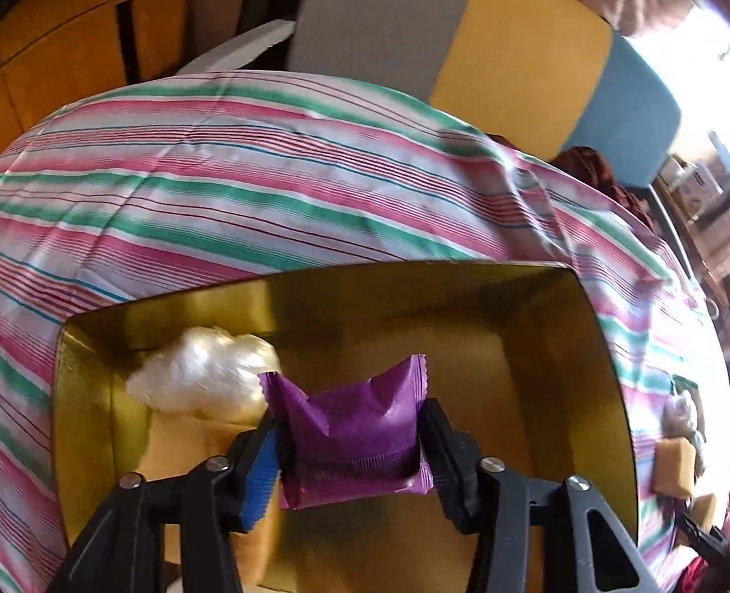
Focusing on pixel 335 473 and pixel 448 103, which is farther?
pixel 448 103

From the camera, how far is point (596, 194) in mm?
330

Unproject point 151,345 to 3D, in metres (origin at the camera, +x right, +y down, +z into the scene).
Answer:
(-0.105, 0.022, 0.124)

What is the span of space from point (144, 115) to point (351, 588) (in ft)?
1.401

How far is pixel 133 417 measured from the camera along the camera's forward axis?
0.117m

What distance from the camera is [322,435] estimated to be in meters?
0.090

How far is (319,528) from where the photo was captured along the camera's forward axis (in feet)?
0.375

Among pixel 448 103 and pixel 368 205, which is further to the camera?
pixel 448 103

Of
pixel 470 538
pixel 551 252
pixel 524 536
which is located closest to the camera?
pixel 524 536

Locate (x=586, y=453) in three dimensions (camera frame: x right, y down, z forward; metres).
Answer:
(0.144, 0.095, 0.140)

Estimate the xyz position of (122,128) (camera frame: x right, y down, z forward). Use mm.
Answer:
(-252, -187, 214)

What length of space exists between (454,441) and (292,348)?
97 mm

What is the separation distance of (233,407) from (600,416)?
0.198 m

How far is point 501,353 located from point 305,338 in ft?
0.391

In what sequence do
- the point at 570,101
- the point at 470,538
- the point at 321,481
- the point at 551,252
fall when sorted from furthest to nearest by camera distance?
1. the point at 570,101
2. the point at 551,252
3. the point at 470,538
4. the point at 321,481

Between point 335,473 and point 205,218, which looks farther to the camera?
point 205,218

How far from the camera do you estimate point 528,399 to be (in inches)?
6.58

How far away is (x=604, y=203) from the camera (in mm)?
321

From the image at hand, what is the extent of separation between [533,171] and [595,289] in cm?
20.1

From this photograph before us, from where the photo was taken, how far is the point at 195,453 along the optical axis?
0.097m

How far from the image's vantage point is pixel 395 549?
115 mm

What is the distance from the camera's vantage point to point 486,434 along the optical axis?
5.99 inches

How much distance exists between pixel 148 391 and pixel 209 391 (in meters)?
0.027
